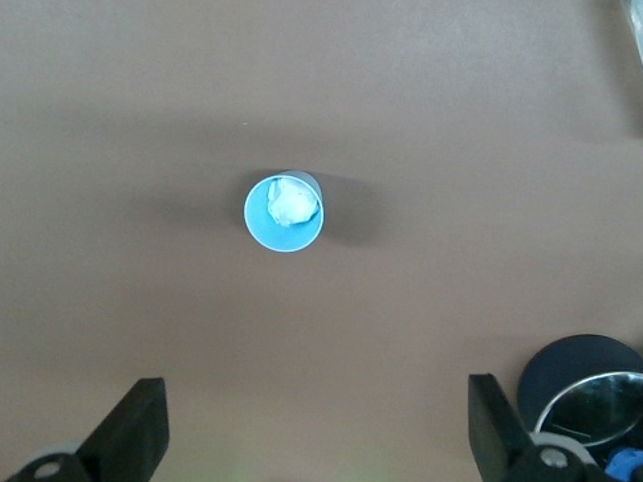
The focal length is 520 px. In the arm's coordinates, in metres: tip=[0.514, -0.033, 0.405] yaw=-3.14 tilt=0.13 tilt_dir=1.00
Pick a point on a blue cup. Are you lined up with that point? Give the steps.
Blue cup: pixel (280, 239)
Spot straight below the gripper: (365, 167)
Error right in the picture: about -0.085 m
Error up in the picture: about -0.066 m
Picture right, in the arm's axes = (cos(yaw), sin(yaw)) = (cos(-3.14), sin(-3.14)) = (-1.000, -0.002)
Picture up, in the arm's axes = (-sin(yaw), cos(yaw)) = (0.002, -1.000)
Move = error right * picture right + error up * picture up = -0.085 * (-1.000, -0.002) + (-0.066) * (0.002, -1.000) = (0.085, 0.066) m
Target = tip + move = (0.514, -0.033) + (0.085, 0.066) = (0.599, 0.033) m
Distance to move = sqrt(0.085^2 + 0.066^2) = 0.108 m
Lined up (within 0.02 m)? 0.108 >= 0.02, so no
